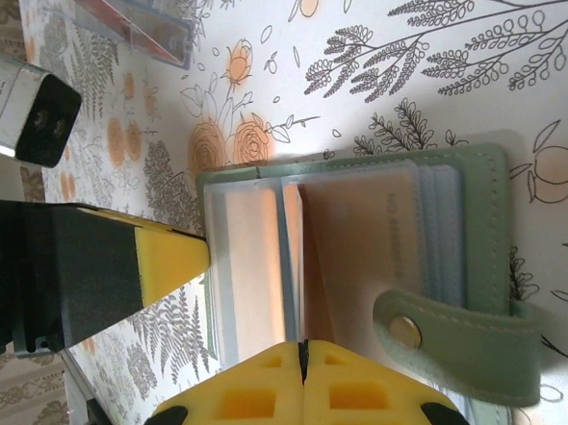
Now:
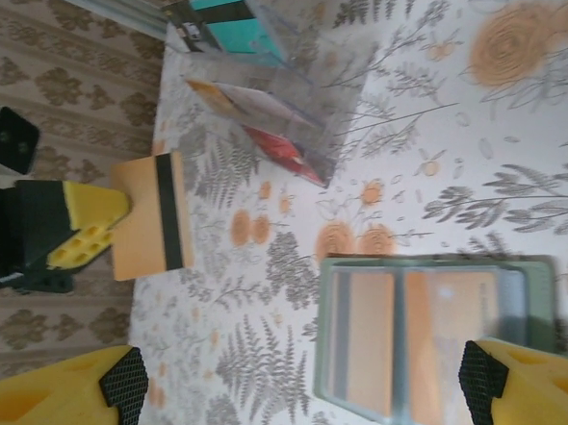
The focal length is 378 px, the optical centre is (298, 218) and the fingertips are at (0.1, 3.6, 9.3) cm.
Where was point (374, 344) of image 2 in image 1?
[259, 292]
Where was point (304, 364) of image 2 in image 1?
[198, 312]
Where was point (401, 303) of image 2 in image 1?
[286, 230]
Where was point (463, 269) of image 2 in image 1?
[363, 172]
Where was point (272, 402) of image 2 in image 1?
[177, 354]
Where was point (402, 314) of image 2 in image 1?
[287, 250]
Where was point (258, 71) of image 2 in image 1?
out of view
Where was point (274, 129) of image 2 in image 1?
out of view
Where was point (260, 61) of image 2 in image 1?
out of view
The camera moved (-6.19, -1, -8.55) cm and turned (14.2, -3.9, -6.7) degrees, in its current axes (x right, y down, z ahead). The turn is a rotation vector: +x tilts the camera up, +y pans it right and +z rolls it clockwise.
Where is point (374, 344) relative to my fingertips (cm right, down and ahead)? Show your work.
Match in image 1: (259, 292)
Lens distortion: small
Without the rotation = (259, 292) rotated by (-14.2, 3.9, 6.7) degrees = (268, 391)
Shift in x = 268 − 374 = -106 px
Pixels from centre = 268 − 298 = -30 px
Depth = (focal length × move right − pixels from centre × move ahead) / shift = (378 × (-6.19) − (-30) × (-8.55)) / (-106) = (-2339.82 − 256.5) / (-106) = -2596.32 / (-106) = 24.5 cm
Right of the camera ≈ 5.0 cm
Down from the camera ≈ 8.3 cm
From the fingertips = (right, down, depth) − fingertips = (5.0, 8.3, 24.5) − (0.1, 3.6, 9.3) = (4.9, 4.7, 15.2) cm
Between the fingers? no
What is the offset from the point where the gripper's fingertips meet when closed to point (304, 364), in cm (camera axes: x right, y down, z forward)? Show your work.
Match in image 1: (198, 312)
Lens distortion: small
Without the rotation = (198, 312) rotated by (-14.2, 3.9, 6.7) degrees = (200, 405)
Shift in x = 200 − 304 = -104 px
Pixels from centre = 200 − 298 = -98 px
Depth = (focal length × move right − pixels from centre × move ahead) / shift = (378 × (-6.19) − (-98) × (-8.55)) / (-104) = (-2339.82 − 837.9) / (-104) = -3177.72 / (-104) = 30.6 cm
Right of the camera ≈ 0.5 cm
Down from the camera ≈ 12.0 cm
From the fingertips = (right, down, depth) − fingertips = (0.5, 12.0, 30.6) − (0.1, 3.6, 9.3) = (0.4, 8.4, 21.3) cm
Between the fingers? no
